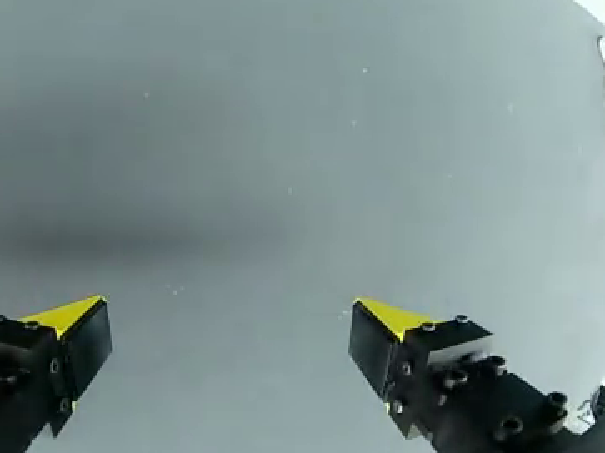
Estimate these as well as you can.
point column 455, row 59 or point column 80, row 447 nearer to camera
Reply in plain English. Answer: Between point column 455, row 59 and point column 80, row 447, the one more in the foreground is point column 80, row 447.
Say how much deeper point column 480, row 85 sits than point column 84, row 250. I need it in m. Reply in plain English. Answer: With point column 84, row 250 set to zero depth, point column 480, row 85 sits at 0.088 m.
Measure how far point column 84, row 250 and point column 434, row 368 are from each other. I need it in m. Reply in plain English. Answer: From point column 84, row 250 to point column 434, row 368 it is 0.206 m.
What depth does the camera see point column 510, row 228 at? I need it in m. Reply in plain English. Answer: Judging by eye, point column 510, row 228 is 0.303 m from the camera.
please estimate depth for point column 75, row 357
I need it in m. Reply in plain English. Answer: Point column 75, row 357 is at a depth of 0.076 m.
